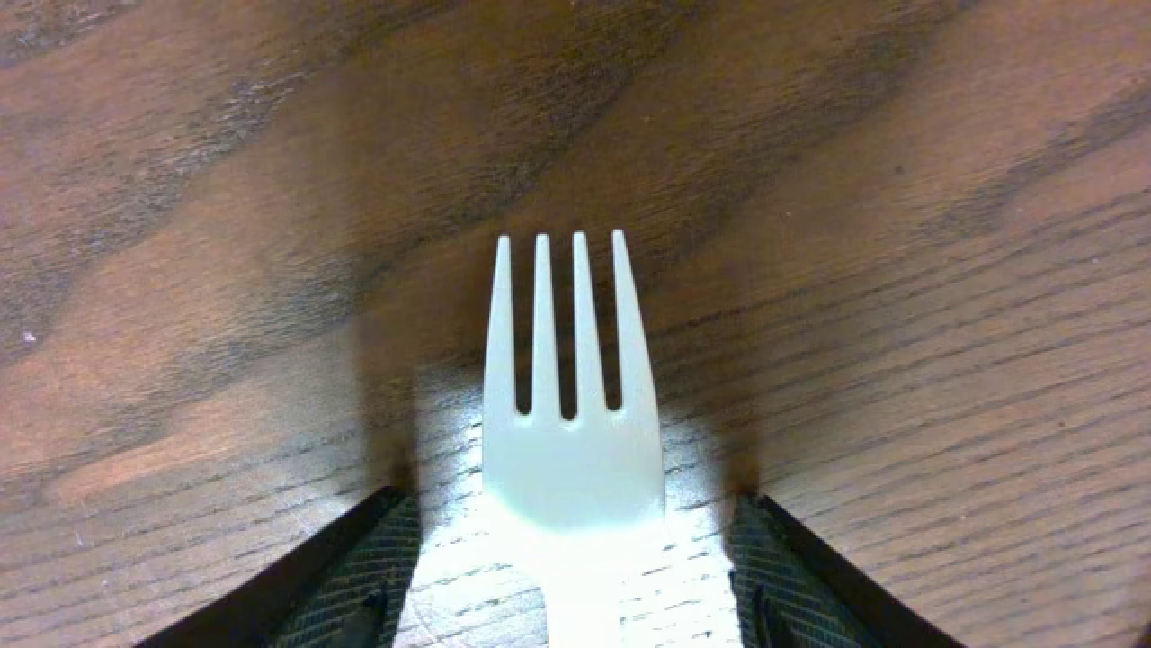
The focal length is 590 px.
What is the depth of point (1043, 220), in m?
0.08
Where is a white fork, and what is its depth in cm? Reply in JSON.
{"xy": [572, 470], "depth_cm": 7.7}
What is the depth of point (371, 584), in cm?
7.7
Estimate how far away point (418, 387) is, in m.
0.09
